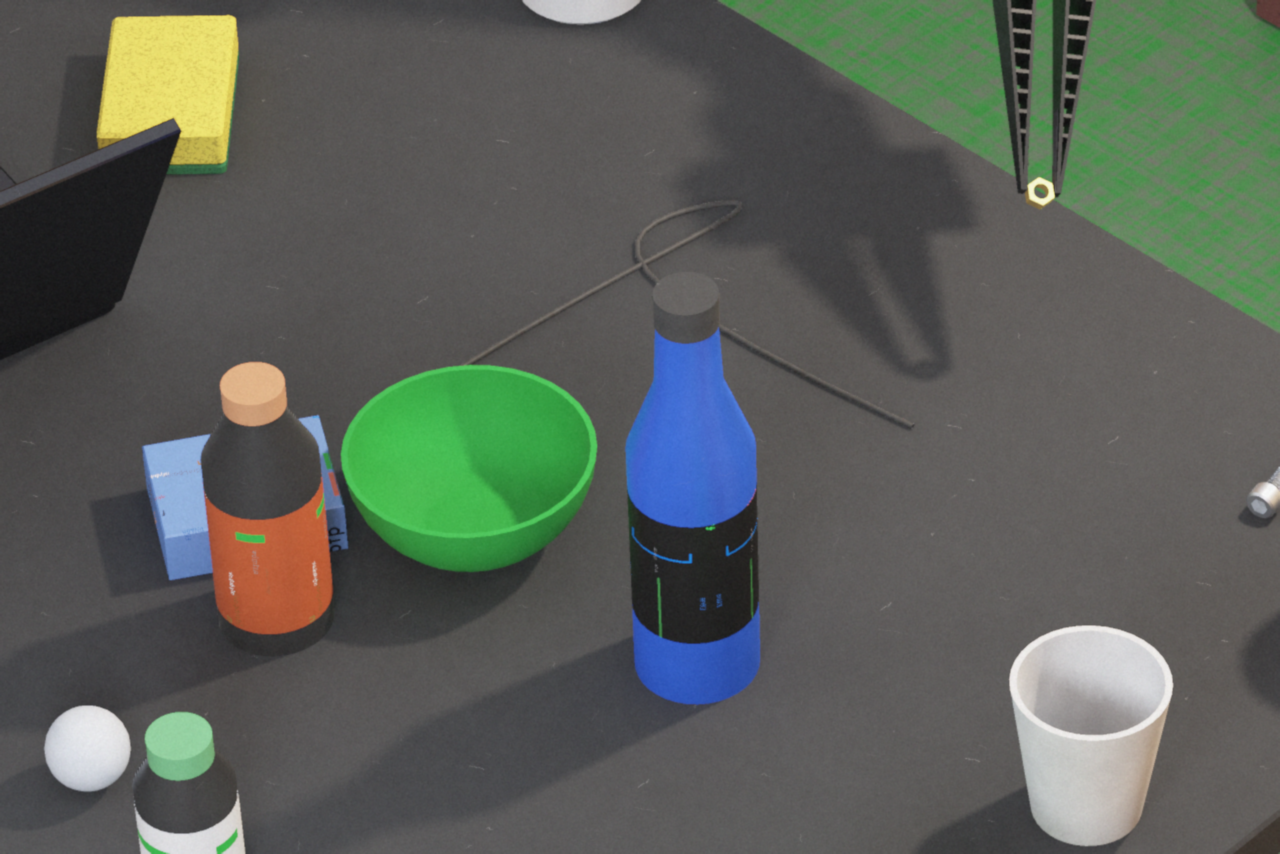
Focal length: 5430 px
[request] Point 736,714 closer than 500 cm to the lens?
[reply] yes
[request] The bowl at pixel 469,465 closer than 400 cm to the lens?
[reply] yes
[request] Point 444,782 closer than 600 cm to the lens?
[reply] yes
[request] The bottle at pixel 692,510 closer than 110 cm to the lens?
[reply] no
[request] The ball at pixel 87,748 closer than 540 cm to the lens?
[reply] yes
